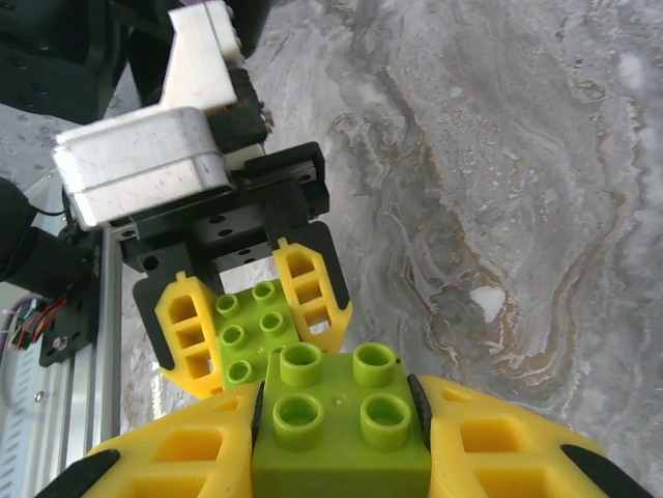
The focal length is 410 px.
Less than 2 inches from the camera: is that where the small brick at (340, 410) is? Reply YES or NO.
NO
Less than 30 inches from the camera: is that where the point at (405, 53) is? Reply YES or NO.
YES
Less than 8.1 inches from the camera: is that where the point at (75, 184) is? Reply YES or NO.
YES
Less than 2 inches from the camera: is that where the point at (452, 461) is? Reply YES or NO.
NO
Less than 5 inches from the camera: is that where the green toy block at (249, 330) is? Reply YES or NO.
NO
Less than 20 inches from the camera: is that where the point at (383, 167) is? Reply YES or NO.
YES
